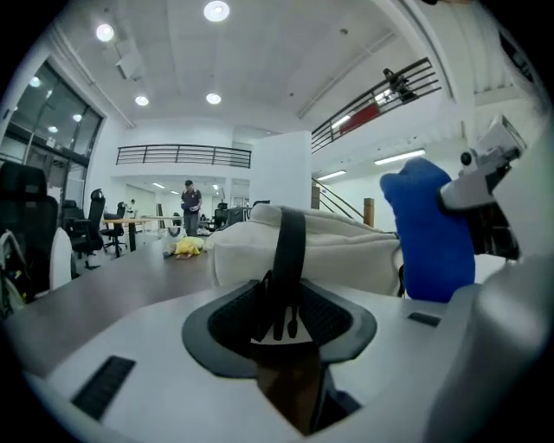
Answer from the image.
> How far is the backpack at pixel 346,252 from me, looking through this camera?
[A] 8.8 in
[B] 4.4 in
B
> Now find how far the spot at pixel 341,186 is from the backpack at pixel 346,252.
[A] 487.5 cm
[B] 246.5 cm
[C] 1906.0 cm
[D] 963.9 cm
A
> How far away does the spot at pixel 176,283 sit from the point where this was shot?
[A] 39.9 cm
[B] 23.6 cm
B
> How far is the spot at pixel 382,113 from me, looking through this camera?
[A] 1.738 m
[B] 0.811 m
A
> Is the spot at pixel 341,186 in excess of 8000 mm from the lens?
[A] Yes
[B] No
B
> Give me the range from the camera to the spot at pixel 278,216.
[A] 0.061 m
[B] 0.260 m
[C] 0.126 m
C
